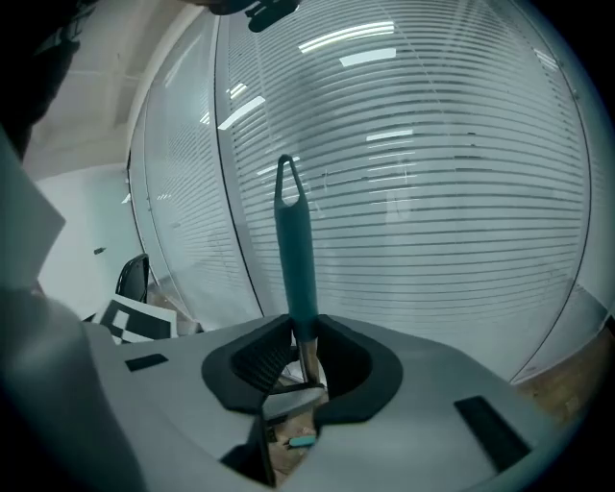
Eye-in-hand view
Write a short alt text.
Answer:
Fisheye view of a gripper holding a teal-handled utensil upright in an office.
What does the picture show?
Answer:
A gripper with black fingers holds a utensil by its teal handle in front of a glass partition with white horizontal blinds.
I'm trying to figure out if the point at column 295, row 252 or pixel column 362, row 243 is closer to the camera. Which? Reply in plain English.
Answer:
Comparing how far the point at column 295, row 252 and pixel column 362, row 243 are from the camera, the nearer is the point at column 295, row 252.
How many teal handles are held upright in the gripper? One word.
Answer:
One
